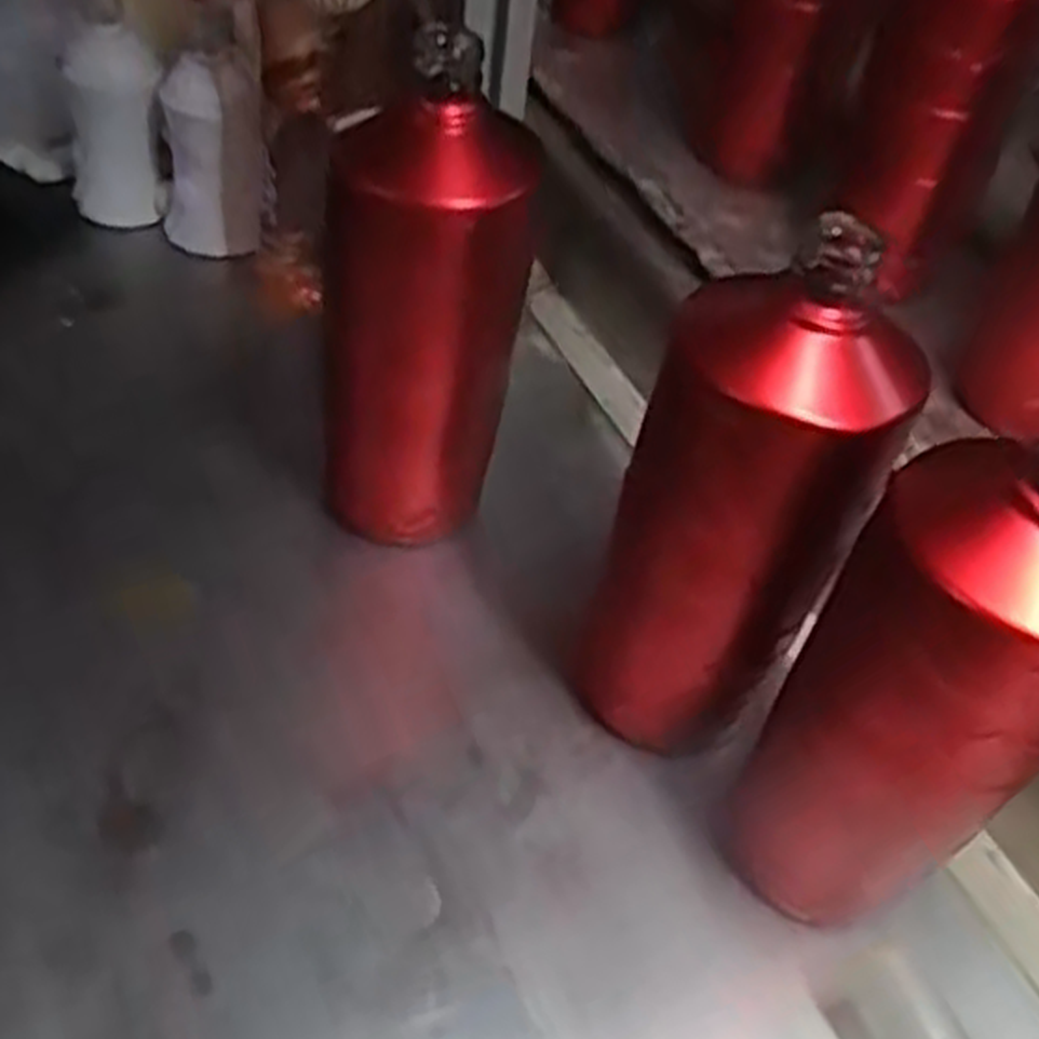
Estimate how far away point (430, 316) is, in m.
0.440
